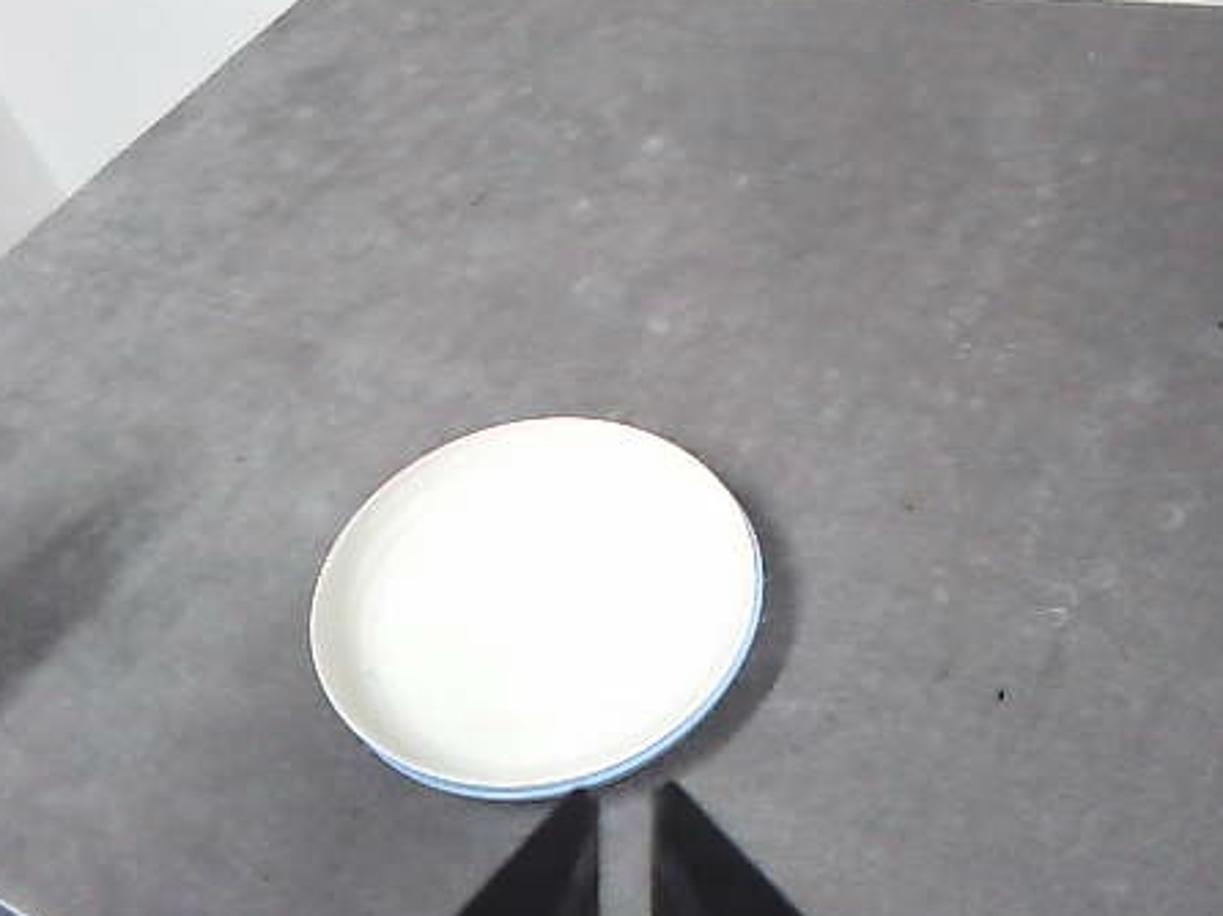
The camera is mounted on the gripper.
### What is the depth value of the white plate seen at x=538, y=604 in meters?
Maybe 0.571 metres.

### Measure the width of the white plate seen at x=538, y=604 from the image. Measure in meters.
Something like 0.199 metres.

